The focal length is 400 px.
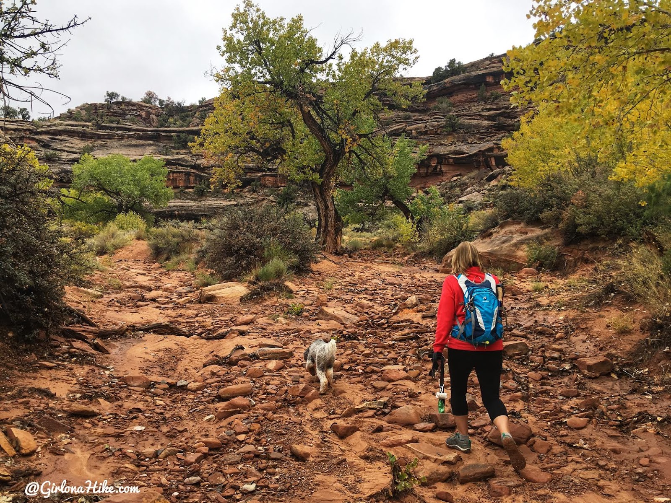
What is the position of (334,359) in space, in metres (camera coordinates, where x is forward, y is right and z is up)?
(4.75, -0.01, -1.29)

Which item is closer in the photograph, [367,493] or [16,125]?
[367,493]

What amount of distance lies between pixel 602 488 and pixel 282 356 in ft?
12.3

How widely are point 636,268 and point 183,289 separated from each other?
29.8 ft

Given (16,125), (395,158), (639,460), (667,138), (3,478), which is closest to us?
(3,478)

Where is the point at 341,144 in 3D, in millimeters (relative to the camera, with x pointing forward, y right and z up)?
(15648, 224, 4239)

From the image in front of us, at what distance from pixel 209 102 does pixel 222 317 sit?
7723 centimetres

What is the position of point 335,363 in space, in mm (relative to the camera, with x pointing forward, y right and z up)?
(5359, -3, -1520)

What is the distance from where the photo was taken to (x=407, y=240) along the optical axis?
60.1ft

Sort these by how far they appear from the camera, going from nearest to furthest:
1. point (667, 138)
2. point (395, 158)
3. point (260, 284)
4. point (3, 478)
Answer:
point (3, 478)
point (667, 138)
point (260, 284)
point (395, 158)

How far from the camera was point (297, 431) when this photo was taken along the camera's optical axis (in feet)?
12.1

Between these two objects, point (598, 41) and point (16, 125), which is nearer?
point (598, 41)

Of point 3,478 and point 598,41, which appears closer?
point 3,478

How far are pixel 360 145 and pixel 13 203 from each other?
12.5 meters

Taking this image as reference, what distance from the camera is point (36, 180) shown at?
5.20 metres

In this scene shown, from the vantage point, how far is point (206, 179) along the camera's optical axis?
49250 mm

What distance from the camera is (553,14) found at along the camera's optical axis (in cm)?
447

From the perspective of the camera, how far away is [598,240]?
975 cm

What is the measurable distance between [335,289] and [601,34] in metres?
6.77

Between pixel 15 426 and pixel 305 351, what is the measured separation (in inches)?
116

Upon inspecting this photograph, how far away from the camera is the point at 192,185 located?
48438 millimetres

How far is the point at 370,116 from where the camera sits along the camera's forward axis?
59.0 feet

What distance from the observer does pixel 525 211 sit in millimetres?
12945
